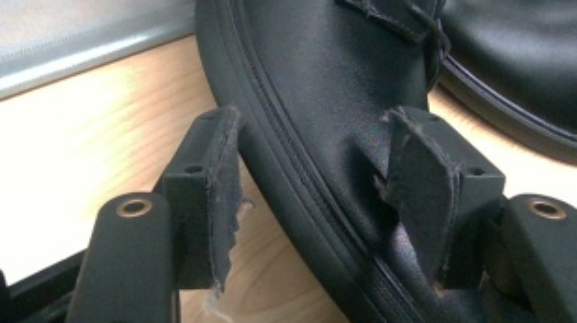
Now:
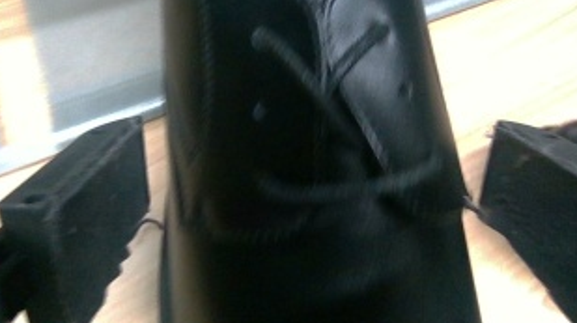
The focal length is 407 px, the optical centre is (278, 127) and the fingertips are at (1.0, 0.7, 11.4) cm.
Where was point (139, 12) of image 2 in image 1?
out of view
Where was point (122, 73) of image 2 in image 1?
[20, 44]
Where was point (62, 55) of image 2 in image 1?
out of view
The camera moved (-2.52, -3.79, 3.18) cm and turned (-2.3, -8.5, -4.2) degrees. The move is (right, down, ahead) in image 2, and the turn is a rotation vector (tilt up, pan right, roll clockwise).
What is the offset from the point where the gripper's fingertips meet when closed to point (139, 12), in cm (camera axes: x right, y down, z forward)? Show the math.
Match in image 1: out of view, so can't triangulate
Depth by eye ≈ 23.9 cm
Right of the camera = (x − centre x) × depth / focal length = (139 − 278) × 23.9 / 407 = -8.2 cm
Down from the camera = (y − centre y) × depth / focal length = (12 − 127) × 23.9 / 407 = -6.8 cm
From the fingertips = (right, down, depth) − fingertips = (-8.2, -6.8, 23.9) − (1.0, 0.7, 11.4) = (-9.2, -7.5, 12.5) cm
Between the fingers? no
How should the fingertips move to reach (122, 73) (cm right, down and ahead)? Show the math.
Match in image 1: (20, 44)
Lens distortion: small
Corrected for the turn = (20, 44) rotated by (2.3, 8.5, 4.2) degrees = (103, 18)
Disparity in y = 18 − 73 = -55 px
Pixels from centre = 18 − 127 = -109 px
Depth = (focal length × move down − pixels from centre × move ahead) / disparity = (407 × (-3.79) − (-109) × 3.18) / (-55) = (-1542.53 − (-346.62)) / (-55) = -1195.91 / (-55) = 21.7 cm
Right of the camera = (x − centre x) × depth / focal length = (122 − 278) × 21.7 / 407 = -8.3 cm
Down from the camera = (y − centre y) × depth / focal length = (73 − 127) × 21.7 / 407 = -2.9 cm
From the fingertips = (right, down, depth) − fingertips = (-8.3, -2.9, 21.7) − (1.0, 0.7, 11.4) = (-9.3, -3.6, 10.3) cm
Between the fingers? no
